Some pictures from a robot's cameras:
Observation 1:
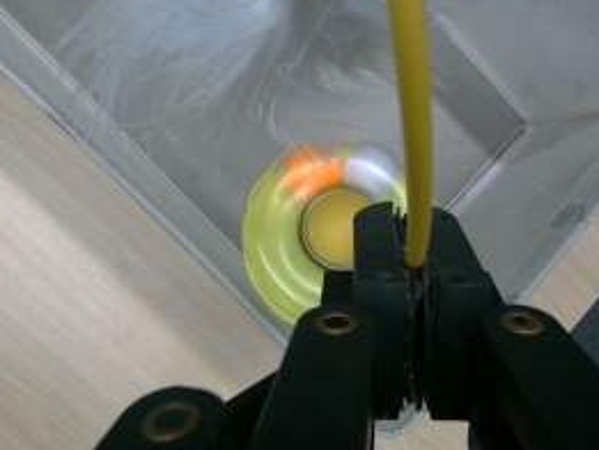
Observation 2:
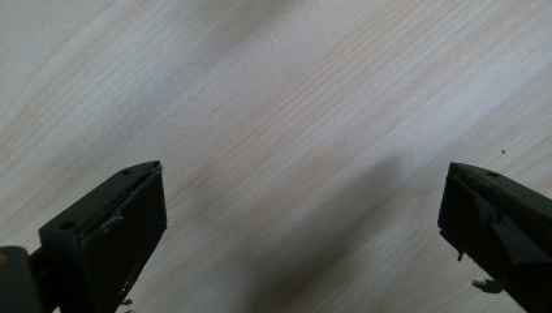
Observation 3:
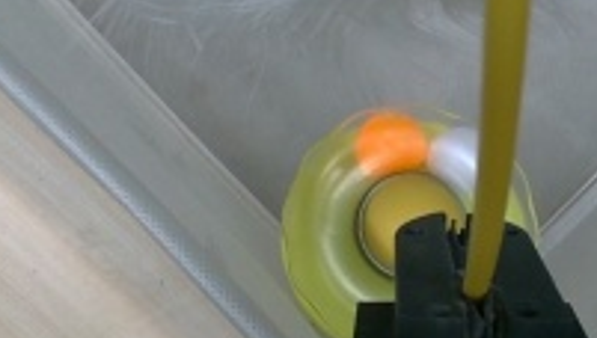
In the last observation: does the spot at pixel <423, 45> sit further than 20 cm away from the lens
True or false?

True

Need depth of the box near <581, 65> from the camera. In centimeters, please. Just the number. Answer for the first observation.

33.4

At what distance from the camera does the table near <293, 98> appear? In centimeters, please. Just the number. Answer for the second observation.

10.9

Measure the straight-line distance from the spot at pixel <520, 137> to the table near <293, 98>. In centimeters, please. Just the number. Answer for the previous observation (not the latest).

9.0

